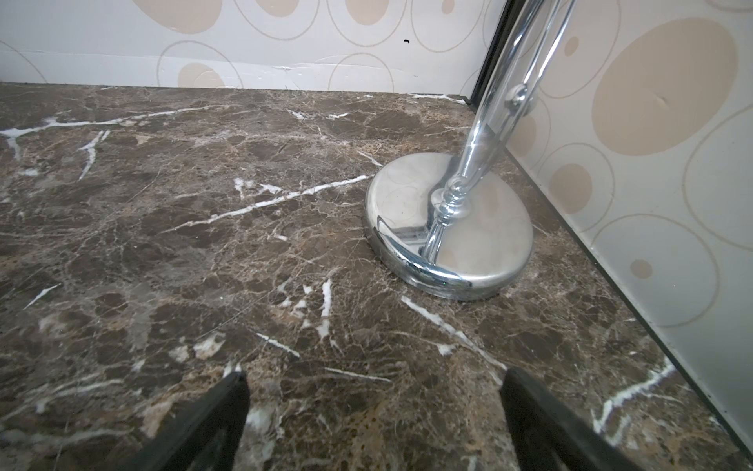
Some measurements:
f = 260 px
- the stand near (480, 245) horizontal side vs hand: right
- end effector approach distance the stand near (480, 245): 11.6 cm
